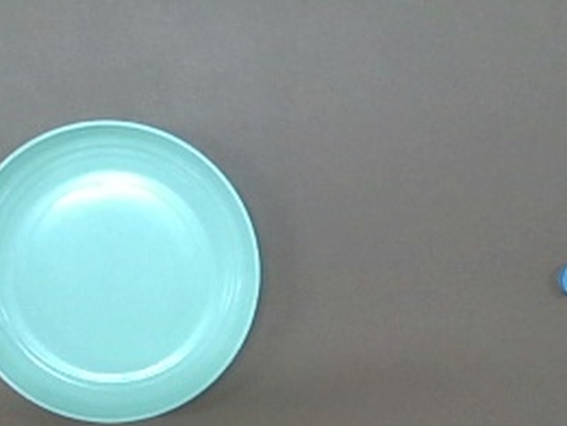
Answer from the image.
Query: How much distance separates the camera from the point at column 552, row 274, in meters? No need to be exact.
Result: About 0.61 meters.
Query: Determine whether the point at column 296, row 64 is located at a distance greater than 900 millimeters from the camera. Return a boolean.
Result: false
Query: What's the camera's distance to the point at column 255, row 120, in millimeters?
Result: About 578 millimeters from the camera.
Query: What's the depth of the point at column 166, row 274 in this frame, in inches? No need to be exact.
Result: 22 inches from the camera.
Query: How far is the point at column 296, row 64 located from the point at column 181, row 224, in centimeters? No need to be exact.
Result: My estimate is 13 centimeters.
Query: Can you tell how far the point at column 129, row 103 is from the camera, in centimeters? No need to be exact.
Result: Looks like 57 centimeters.
